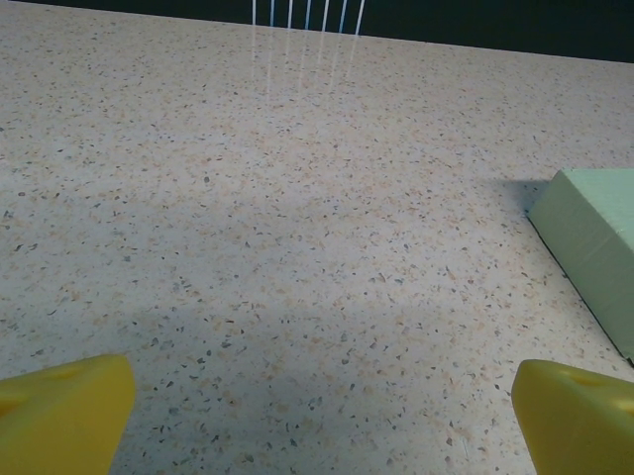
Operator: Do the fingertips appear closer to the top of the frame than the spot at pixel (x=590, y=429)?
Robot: Yep.
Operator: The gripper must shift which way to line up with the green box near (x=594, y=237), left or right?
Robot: Right for the green box near (x=594, y=237).
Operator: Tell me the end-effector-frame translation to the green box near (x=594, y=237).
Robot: Go 147 millimetres right, 21 millimetres down and 119 millimetres forward.
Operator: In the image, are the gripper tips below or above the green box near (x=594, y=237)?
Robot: The gripper tips appear below the green box near (x=594, y=237) in the image.
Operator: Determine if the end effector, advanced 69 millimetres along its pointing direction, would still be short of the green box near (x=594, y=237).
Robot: yep
